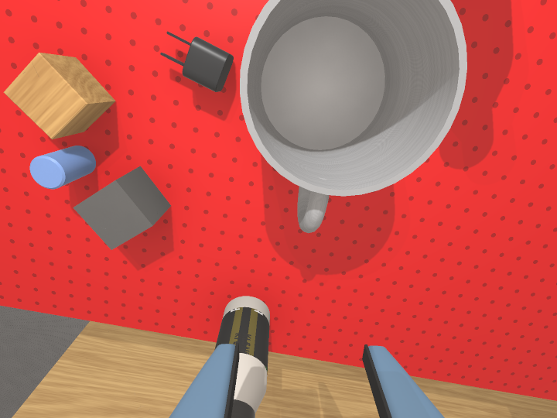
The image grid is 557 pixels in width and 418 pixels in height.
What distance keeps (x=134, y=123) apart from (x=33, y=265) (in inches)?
6.46

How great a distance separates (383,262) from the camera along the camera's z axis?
0.26m

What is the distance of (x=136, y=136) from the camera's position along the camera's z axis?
224 millimetres

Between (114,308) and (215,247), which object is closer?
(215,247)

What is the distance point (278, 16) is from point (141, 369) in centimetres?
64.8

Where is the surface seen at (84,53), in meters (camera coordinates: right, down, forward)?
(-0.130, -0.104, 0.204)

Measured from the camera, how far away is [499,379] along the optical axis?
315 millimetres

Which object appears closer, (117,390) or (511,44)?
(511,44)

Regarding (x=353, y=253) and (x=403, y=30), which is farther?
(x=353, y=253)

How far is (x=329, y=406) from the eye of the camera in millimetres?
596

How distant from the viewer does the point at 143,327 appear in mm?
292

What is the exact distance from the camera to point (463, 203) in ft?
0.79

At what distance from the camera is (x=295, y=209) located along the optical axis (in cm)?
24.5

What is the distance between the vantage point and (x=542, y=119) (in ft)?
0.71

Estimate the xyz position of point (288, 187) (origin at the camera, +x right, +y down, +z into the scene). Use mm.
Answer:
(8, -17, 238)

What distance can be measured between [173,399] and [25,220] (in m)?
0.44

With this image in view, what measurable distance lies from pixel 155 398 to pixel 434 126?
2.027 feet
